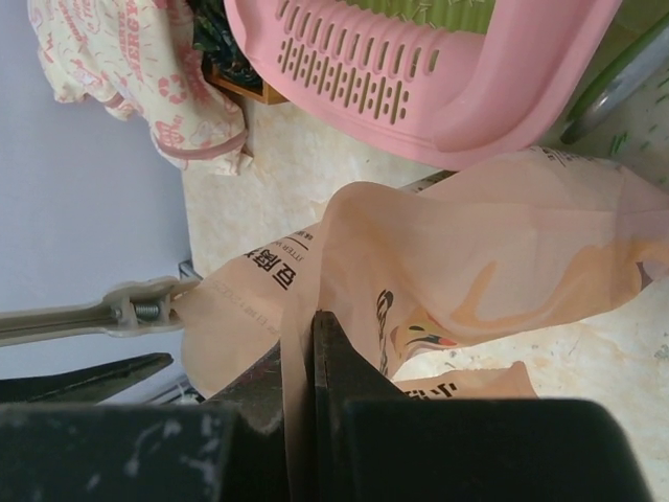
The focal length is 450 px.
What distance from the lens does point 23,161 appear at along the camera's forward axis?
1.974ft

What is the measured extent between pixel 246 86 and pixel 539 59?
0.313 metres

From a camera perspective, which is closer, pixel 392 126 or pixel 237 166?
pixel 392 126

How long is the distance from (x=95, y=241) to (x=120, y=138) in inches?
6.69

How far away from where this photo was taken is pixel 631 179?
0.804 feet

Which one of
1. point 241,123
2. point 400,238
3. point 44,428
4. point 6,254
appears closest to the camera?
point 44,428

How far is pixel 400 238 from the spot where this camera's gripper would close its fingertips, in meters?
0.046

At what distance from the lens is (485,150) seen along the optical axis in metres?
0.247

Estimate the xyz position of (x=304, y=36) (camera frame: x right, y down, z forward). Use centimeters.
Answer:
(-2.0, -14.8, 31.1)

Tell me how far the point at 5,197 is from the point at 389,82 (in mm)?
585

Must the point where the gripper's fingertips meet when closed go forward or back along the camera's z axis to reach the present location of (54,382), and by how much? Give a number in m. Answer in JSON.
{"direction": "forward", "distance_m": 0.020}

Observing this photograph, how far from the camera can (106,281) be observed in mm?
759

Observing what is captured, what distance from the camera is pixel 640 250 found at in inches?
9.44

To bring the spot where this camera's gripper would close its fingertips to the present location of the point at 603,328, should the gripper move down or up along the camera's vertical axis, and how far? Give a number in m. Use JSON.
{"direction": "down", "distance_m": 0.034}

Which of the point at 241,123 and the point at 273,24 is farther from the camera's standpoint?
the point at 241,123

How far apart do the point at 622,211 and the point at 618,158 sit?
7.4 cm

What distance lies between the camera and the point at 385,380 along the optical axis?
88 mm

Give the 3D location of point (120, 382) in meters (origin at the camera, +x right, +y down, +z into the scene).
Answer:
(-0.086, 0.053, 0.179)

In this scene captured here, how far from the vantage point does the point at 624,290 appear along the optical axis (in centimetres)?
24.0

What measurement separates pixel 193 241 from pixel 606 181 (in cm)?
66.3

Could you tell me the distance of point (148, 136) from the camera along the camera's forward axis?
709 millimetres

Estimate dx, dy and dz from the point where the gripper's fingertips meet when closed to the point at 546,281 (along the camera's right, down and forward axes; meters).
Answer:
(0.095, -0.008, 0.042)

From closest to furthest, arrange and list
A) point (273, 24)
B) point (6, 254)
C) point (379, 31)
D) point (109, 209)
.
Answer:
point (379, 31) < point (273, 24) < point (6, 254) < point (109, 209)

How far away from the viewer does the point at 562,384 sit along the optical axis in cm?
35.7

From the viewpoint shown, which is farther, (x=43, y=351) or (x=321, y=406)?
(x=43, y=351)

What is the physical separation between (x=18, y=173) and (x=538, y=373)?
2.206 feet

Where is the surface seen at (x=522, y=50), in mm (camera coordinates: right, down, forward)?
(83, -89, 201)
